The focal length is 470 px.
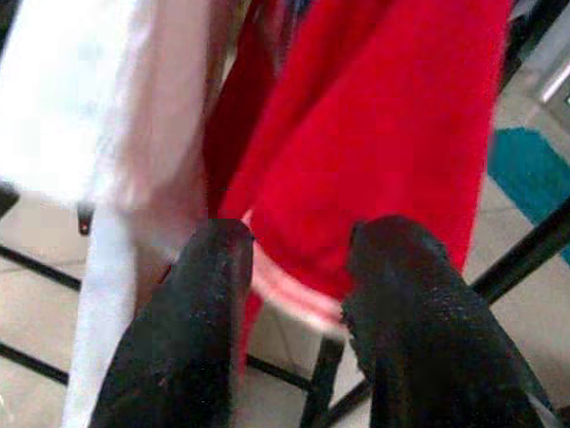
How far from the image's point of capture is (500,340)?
0.215 feet

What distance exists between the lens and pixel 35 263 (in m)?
0.816

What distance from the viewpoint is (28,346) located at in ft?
2.440

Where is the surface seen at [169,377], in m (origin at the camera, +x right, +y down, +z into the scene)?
(-0.015, 0.021, 0.060)

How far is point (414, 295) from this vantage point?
0.237 ft

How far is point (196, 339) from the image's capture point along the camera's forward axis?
6.4 cm

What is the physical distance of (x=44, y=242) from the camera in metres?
0.854

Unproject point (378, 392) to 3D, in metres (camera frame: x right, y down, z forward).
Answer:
(0.013, 0.025, 0.069)

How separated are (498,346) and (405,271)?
18mm

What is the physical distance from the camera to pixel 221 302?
0.230 feet

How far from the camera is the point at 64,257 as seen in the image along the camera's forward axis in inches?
33.24

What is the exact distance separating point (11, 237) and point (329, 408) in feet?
2.084

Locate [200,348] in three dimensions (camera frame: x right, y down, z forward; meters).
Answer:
(-0.011, 0.018, 0.063)

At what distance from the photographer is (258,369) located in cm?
82.4
